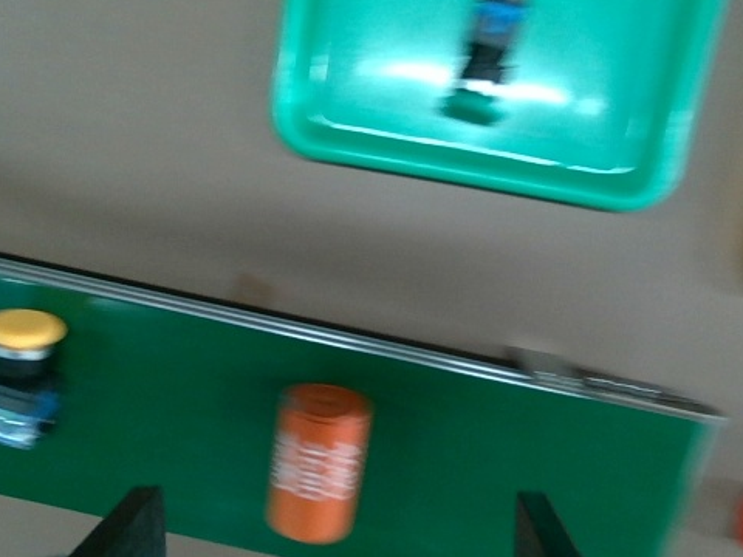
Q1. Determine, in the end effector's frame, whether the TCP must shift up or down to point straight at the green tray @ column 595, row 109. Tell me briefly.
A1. Shift up.

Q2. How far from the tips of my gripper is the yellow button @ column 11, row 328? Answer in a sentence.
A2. The gap between the jaw tips and the yellow button @ column 11, row 328 is about 28.2 cm.

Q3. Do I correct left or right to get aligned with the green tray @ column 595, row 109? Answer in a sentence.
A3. Relative to my fingers, the green tray @ column 595, row 109 is on my right.

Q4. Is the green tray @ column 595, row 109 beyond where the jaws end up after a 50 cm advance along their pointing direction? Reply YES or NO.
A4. NO

